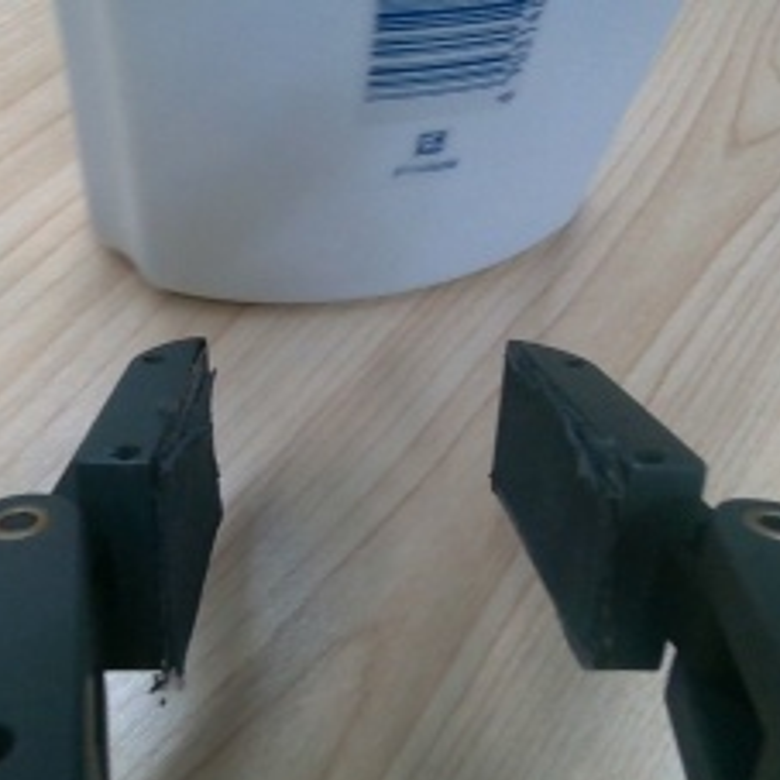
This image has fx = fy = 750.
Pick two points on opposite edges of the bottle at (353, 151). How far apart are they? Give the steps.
Real size ≈ 9.3 cm
Edge pixels: (80, 151), (603, 151)
Apparent size = 603 − 80 = 523 px
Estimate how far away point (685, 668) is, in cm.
7.4
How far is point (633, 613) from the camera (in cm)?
7.9
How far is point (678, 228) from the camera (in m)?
0.160
